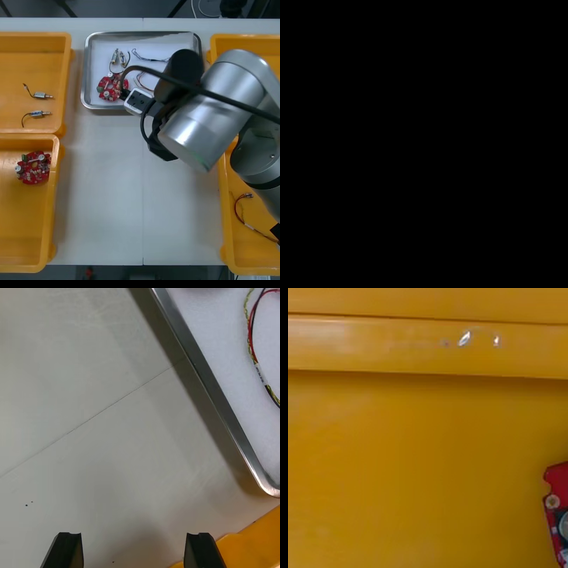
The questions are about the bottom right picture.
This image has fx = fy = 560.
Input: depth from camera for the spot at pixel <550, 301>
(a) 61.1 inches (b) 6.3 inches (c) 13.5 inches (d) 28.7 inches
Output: b
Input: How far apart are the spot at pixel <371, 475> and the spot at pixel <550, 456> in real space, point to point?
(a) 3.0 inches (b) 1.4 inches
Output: a
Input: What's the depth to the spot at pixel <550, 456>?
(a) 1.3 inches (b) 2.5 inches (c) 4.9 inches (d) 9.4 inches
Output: d
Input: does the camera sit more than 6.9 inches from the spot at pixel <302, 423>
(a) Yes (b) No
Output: a
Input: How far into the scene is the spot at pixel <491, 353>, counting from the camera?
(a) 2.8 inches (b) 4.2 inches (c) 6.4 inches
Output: c
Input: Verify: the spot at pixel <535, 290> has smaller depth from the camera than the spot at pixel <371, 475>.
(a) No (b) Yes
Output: b
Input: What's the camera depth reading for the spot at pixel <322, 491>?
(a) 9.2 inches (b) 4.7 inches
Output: a
